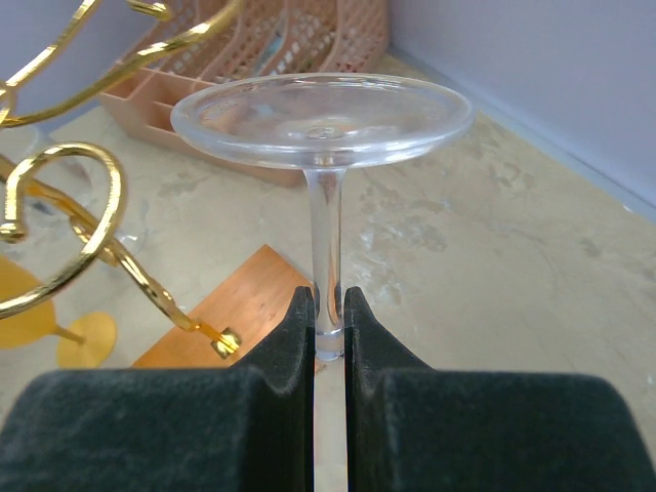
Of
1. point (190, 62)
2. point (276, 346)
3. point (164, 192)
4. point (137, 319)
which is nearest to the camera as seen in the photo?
point (276, 346)

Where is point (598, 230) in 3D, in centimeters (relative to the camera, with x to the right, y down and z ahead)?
(28.3, -2.3, 42.8)

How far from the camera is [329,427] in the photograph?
37.5 cm

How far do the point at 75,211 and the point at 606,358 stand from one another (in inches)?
17.23

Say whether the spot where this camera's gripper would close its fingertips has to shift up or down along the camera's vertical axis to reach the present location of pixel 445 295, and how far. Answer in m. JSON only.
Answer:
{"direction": "down", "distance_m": 0.030}

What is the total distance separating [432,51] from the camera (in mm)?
599

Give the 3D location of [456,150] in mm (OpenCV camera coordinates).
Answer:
(156, -130, 515)

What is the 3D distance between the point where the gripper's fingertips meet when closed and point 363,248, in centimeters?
31.8

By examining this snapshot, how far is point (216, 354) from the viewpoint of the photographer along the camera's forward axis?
1.343 ft

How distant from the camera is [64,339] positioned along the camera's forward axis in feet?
1.538

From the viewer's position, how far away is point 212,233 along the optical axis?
515mm

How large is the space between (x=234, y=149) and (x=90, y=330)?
485 millimetres

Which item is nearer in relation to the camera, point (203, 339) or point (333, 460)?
point (333, 460)

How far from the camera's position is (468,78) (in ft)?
1.860

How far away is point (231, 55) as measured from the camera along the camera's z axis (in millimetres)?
581

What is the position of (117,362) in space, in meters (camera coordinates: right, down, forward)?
(-0.243, 0.124, 0.445)

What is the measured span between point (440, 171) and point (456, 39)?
0.655 ft

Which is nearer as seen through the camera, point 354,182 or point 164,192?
point 354,182

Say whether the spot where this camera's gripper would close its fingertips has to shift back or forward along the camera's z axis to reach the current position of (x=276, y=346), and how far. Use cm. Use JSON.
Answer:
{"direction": "back", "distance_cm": 5.9}

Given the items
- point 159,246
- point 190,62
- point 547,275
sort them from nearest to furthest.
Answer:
point 547,275, point 159,246, point 190,62

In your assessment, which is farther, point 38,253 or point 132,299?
point 38,253

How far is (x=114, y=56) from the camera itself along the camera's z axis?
27.37 inches

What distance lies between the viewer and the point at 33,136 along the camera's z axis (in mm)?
385

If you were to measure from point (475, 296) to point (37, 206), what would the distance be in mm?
474

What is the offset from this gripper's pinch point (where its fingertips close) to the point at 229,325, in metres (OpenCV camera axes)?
(-0.110, 0.062, 0.273)

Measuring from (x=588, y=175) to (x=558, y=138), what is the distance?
0.066 meters

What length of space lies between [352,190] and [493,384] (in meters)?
0.485
